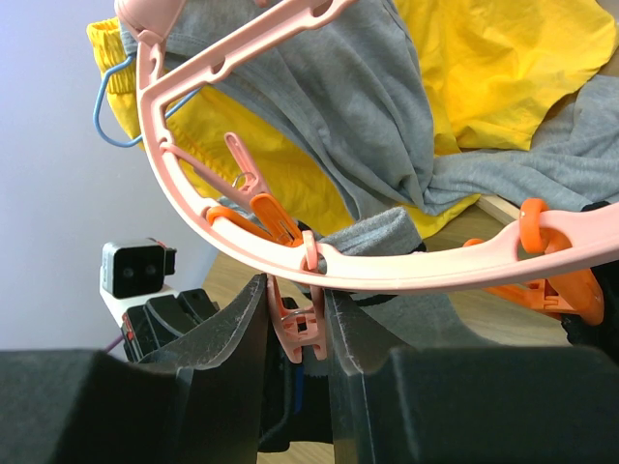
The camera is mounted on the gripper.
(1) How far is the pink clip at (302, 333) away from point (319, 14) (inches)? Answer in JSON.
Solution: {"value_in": 5.3}
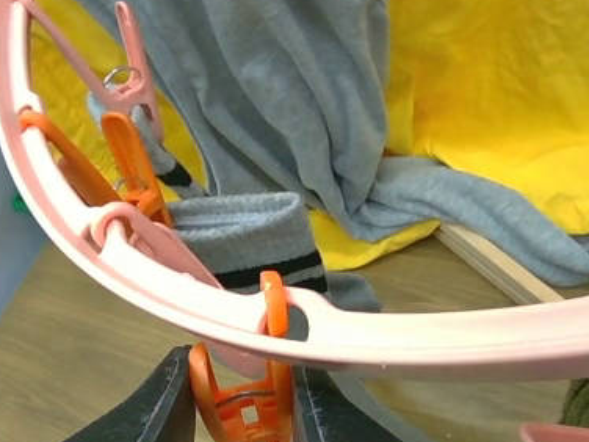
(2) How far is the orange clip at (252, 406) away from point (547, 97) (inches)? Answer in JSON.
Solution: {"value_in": 17.7}
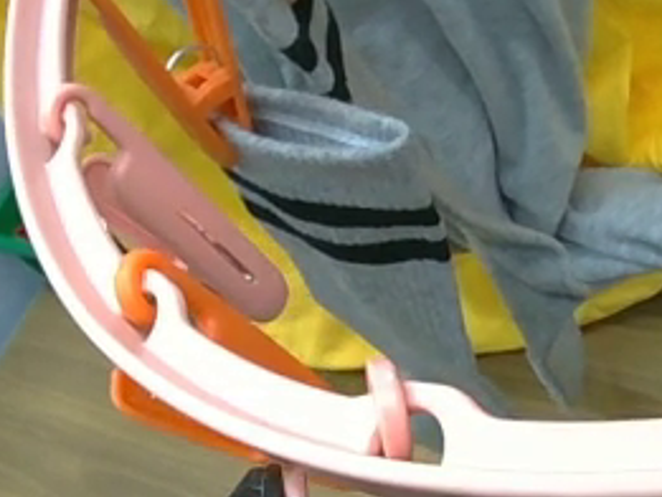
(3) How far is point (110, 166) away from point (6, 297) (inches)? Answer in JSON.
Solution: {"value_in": 29.6}
